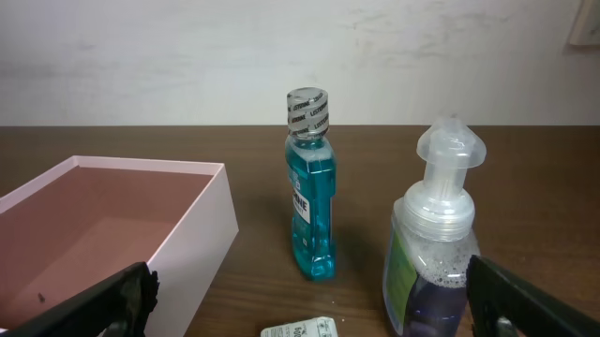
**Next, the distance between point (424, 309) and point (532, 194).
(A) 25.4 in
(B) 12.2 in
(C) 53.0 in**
(B) 12.2 in

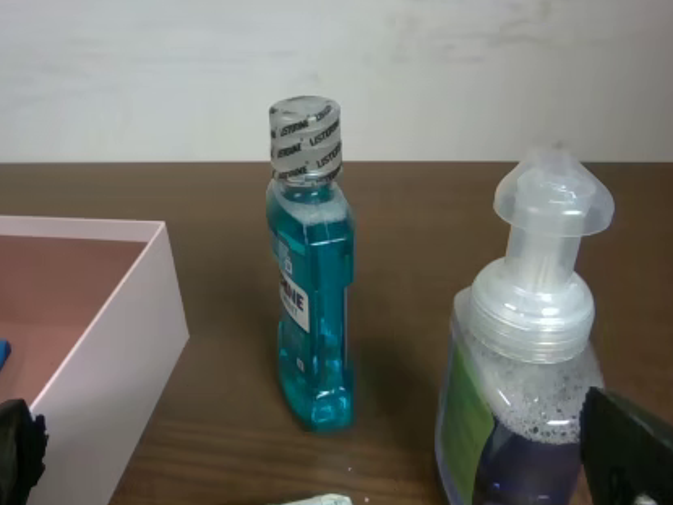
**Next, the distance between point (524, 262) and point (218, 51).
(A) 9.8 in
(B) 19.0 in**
(B) 19.0 in

